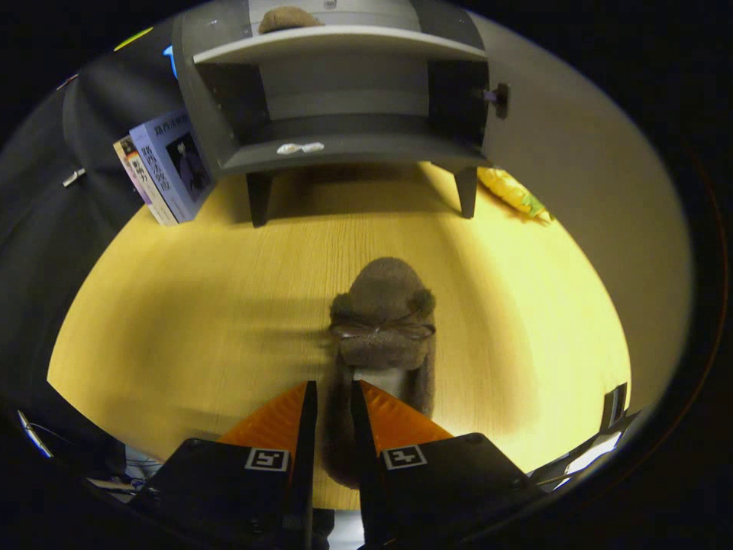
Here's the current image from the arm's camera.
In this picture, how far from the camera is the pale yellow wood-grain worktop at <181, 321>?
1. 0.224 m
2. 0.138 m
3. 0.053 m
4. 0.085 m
1
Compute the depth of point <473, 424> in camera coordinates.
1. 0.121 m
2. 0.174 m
2
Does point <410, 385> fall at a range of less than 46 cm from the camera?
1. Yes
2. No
1
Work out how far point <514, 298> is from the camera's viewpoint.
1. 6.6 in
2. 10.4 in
2
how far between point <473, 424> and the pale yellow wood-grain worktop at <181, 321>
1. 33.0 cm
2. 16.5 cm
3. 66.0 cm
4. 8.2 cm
1
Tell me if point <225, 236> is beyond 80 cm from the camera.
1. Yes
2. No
2
